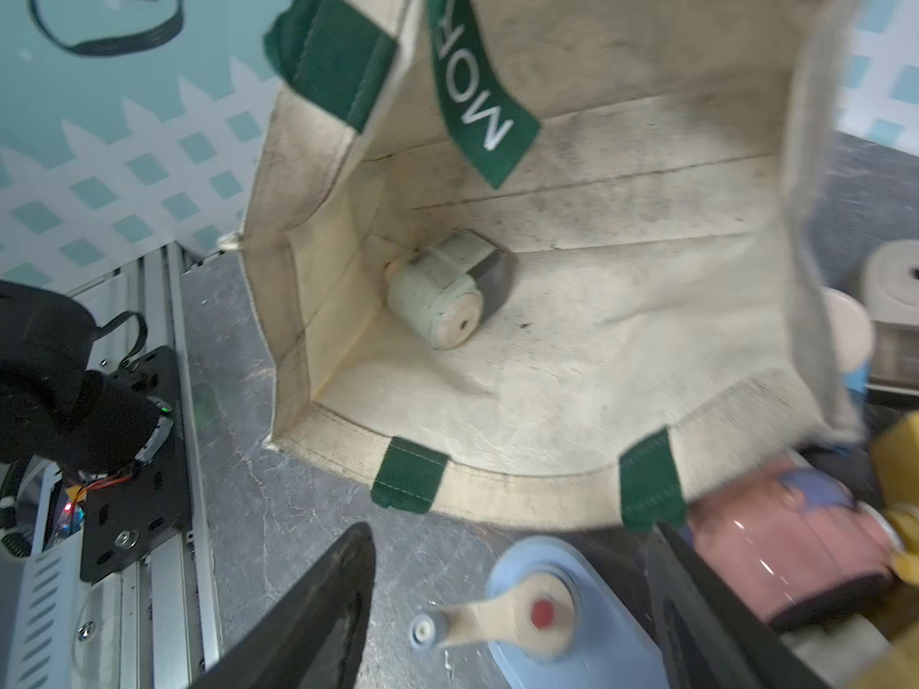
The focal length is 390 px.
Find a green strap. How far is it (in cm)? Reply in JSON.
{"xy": [653, 500], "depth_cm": 17.8}
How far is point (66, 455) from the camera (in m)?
0.279
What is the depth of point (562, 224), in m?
0.290
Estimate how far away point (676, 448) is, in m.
0.180
